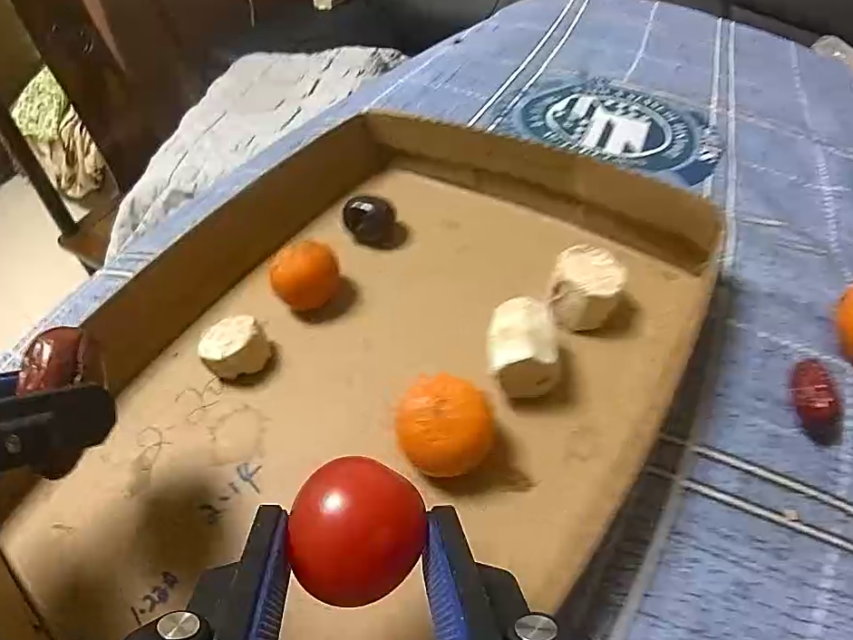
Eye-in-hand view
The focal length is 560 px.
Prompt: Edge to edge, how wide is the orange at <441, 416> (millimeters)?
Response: 32 mm.

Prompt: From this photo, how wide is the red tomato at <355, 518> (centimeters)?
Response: 2.8 cm.

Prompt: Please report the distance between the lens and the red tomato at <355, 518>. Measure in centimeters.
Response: 10.8 cm.

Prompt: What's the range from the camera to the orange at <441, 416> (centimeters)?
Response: 16.6 cm.

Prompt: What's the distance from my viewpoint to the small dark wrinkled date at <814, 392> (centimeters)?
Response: 15.3 cm.

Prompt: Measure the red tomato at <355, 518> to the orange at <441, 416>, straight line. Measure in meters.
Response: 0.065 m.

